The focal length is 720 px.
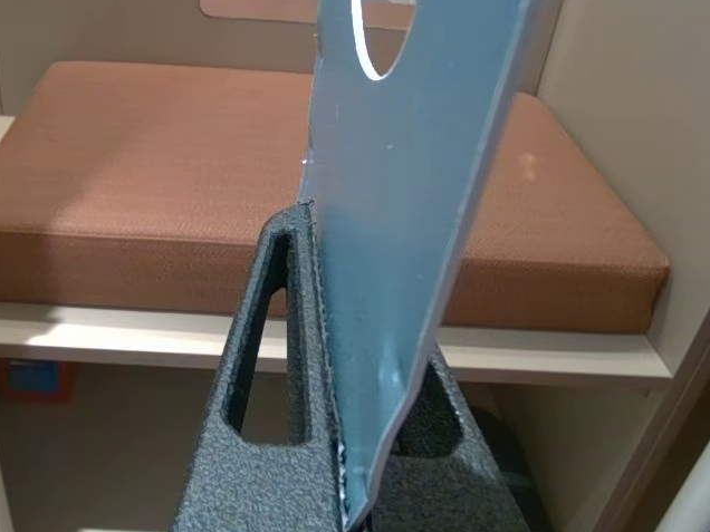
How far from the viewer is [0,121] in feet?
3.080

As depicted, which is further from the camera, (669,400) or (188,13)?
(188,13)

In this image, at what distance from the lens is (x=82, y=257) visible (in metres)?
0.616

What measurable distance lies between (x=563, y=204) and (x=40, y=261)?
20.08 inches

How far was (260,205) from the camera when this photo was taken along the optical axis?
67.2cm

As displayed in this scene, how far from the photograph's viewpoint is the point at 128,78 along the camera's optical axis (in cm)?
88.2

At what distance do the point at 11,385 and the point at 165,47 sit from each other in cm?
51.8

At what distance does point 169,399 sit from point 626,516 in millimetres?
590

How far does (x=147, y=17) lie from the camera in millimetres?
910

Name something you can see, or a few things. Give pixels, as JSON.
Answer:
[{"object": "blue sign", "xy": [412, 142]}]

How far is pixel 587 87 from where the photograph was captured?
2.939 feet

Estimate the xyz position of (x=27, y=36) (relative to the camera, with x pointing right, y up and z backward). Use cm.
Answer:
(-43.9, 30.9, -90.5)

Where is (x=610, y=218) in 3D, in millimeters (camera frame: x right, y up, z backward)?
(245, 47, -746)

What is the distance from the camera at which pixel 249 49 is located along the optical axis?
3.119 ft

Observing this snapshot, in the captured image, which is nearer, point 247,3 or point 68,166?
point 68,166

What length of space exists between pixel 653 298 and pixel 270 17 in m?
0.570

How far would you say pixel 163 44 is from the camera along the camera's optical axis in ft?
3.060
